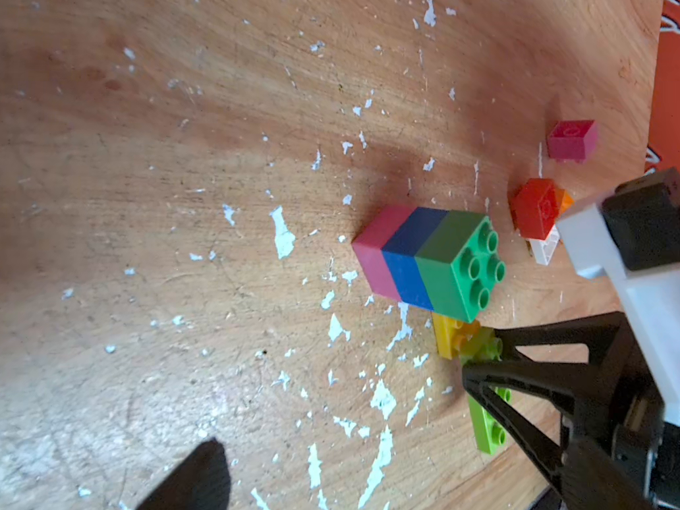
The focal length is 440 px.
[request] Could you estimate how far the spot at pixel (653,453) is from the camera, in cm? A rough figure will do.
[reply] 19 centimeters from the camera.
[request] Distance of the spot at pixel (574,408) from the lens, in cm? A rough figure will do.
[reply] Depth: 21 centimeters.
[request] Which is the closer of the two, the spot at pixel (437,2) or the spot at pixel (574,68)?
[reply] Should be the spot at pixel (437,2).
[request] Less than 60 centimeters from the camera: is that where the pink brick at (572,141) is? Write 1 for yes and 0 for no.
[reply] 1
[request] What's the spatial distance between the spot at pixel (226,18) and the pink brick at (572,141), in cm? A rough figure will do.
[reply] Best guess: 29 centimeters.
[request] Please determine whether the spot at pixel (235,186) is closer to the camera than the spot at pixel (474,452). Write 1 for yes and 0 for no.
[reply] 1
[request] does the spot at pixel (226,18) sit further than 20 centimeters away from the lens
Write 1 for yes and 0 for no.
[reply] 0
